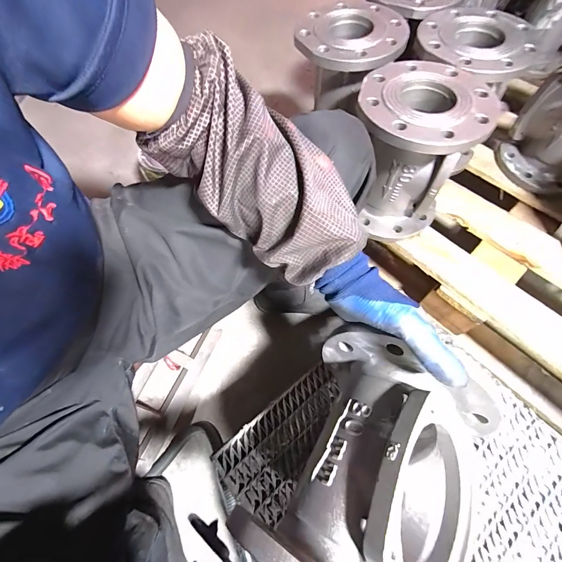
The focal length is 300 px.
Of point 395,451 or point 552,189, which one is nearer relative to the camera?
point 395,451

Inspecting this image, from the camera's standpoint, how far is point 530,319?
1.684 ft

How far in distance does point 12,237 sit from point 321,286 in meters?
0.231

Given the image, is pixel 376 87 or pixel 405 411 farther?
pixel 376 87

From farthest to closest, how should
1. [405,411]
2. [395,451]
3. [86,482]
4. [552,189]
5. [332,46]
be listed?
[552,189], [332,46], [86,482], [405,411], [395,451]

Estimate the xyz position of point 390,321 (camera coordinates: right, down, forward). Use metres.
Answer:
(0.097, 0.036, 0.261)

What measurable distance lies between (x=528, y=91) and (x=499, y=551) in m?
0.966

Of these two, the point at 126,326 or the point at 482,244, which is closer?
the point at 126,326

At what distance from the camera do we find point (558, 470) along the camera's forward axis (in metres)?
0.389

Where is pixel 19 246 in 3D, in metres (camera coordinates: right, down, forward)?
(-0.147, -0.019, 0.166)

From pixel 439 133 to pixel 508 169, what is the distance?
37.8cm

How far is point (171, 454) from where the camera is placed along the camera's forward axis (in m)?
0.584

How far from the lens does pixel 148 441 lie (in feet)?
1.877

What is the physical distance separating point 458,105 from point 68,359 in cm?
57.0

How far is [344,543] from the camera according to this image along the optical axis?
0.222 metres

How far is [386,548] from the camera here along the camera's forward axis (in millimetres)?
202

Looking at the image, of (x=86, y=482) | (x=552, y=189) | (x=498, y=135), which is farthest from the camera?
(x=498, y=135)

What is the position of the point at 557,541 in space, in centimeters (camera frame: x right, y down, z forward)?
(33.9, 31.9, 36.2)

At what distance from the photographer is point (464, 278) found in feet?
1.804

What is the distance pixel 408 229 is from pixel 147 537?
0.629 m

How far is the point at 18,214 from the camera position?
0.154 meters

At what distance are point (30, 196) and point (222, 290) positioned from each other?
26.0 centimetres

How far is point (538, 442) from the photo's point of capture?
0.403m
